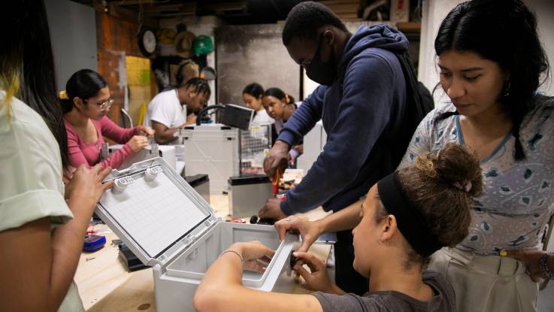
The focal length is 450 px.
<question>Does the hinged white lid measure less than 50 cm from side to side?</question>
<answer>Yes.</answer>
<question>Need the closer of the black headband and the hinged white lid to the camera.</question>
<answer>The black headband.</answer>
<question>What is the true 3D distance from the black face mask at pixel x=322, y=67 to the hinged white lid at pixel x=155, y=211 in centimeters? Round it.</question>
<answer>About 66 cm.</answer>
